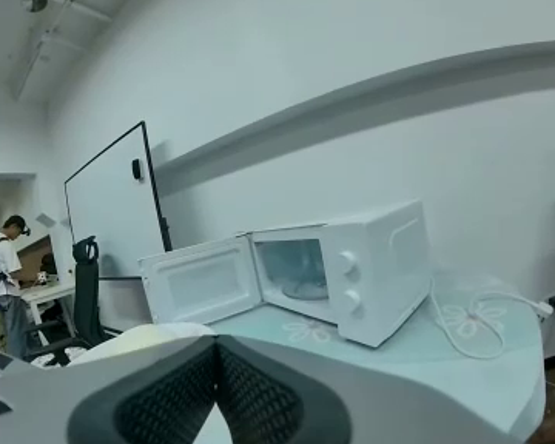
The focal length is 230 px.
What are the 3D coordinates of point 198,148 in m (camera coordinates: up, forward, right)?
(0.399, 1.166, -0.414)

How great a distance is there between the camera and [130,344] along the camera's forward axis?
169 mm

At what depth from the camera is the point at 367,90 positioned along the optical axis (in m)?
0.949

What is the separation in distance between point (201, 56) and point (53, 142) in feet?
7.568

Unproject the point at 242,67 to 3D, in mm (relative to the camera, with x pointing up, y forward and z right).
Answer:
(760, 1011, -136)

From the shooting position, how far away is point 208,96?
109.1 centimetres

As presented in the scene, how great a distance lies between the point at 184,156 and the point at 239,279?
0.844 m

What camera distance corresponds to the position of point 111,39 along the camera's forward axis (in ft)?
4.319

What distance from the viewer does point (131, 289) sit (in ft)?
5.513

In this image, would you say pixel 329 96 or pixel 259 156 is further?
pixel 259 156

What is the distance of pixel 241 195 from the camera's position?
4.091ft

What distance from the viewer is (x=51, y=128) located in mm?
1833

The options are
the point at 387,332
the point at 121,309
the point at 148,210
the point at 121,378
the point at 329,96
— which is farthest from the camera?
the point at 121,309

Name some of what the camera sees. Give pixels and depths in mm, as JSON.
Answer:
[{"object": "wall", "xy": [381, 53], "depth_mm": 815}]

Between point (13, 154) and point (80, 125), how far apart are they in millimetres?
1143

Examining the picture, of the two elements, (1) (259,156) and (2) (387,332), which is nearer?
(2) (387,332)

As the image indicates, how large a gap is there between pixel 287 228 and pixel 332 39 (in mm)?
860

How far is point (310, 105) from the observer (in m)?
0.998
